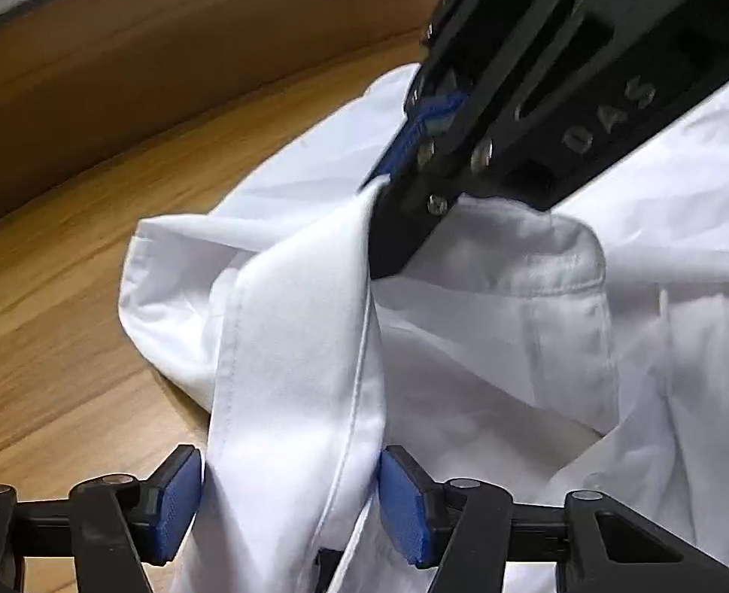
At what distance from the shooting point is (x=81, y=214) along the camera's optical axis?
0.344 m

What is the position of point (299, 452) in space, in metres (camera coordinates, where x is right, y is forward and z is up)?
(-0.016, 0.135, -0.039)

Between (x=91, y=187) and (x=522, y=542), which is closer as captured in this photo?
(x=522, y=542)

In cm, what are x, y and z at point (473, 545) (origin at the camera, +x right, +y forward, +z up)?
(1.7, 7.8, -3.7)

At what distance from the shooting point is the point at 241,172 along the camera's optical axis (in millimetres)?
360

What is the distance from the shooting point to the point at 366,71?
42.3cm

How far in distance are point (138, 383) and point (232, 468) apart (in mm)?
150

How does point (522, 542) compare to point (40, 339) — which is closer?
point (522, 542)

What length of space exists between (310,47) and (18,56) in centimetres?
22.0

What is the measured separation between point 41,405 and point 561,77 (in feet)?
0.915

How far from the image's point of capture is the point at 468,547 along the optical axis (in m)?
0.078

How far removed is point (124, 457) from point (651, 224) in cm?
28.9

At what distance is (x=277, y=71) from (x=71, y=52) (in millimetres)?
160

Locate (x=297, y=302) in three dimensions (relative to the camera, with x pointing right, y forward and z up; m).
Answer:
(-0.017, 0.143, -0.002)

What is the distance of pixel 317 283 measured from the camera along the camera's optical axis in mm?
142

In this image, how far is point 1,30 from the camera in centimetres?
27.1

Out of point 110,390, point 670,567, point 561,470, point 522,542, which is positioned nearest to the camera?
point 670,567

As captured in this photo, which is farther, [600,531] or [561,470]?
[561,470]

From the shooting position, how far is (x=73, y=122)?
340 millimetres

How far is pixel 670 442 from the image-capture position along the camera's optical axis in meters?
0.213

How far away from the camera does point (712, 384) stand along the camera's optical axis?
228 millimetres

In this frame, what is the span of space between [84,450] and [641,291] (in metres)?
0.284

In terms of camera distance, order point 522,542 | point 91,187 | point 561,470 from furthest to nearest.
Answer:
point 91,187, point 561,470, point 522,542
